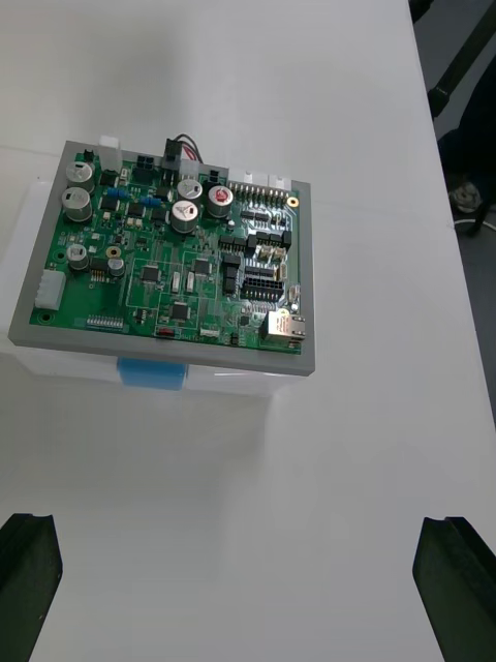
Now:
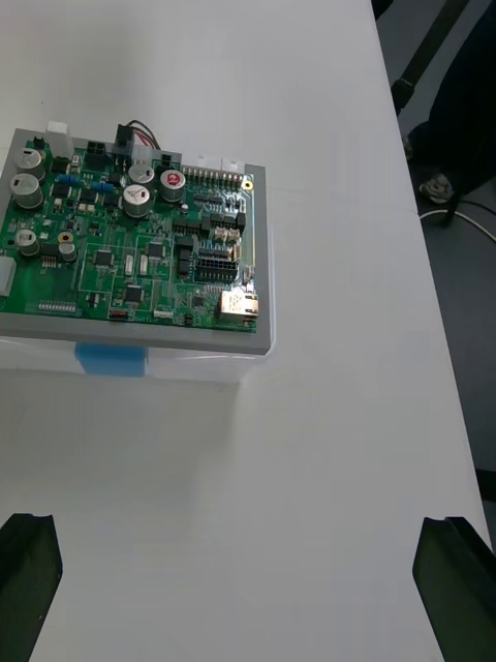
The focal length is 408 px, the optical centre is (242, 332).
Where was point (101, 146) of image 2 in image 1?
[150, 160]
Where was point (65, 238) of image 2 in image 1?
[113, 252]
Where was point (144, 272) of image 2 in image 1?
[190, 289]
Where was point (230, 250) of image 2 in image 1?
[276, 269]
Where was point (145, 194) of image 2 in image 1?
[193, 211]
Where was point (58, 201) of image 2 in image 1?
[107, 214]
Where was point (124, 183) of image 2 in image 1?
[171, 198]
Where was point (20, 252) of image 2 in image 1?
[69, 266]
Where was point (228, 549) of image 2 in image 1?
[258, 567]
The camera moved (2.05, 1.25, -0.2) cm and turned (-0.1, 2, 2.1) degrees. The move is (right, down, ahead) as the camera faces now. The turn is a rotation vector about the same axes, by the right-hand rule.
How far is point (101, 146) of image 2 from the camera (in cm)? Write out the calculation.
In image 1: (150, 160)
Lens distortion: small
Without the rotation = (150, 160) rotated by (0.1, -2, -2.1) degrees = (128, 161)
Disparity in x = 128 − 101 = 27 px
Pixels from centre = 128 − 242 = -114 px
Depth = (focal length × move right − pixels from centre × move ahead) ÷ disparity = (408 × 2.05 − (-114) × (-0.2)) ÷ 27 = (836.4 − 22.8) ÷ 27 = 813.6 ÷ 27 = 30.1 cm
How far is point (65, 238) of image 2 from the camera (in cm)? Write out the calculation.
In image 1: (113, 252)
Lens distortion: small
Without the rotation = (113, 252) rotated by (0.1, -2, -2.1) degrees = (94, 255)
Disparity in x = 94 − 65 = 29 px
Pixels from centre = 94 − 242 = -148 px
Depth = (focal length × move right − pixels from centre × move ahead) ÷ disparity = (408 × 2.05 − (-148) × (-0.2)) ÷ 29 = (836.4 − 29.6) ÷ 29 = 806.8 ÷ 29 = 27.8 cm
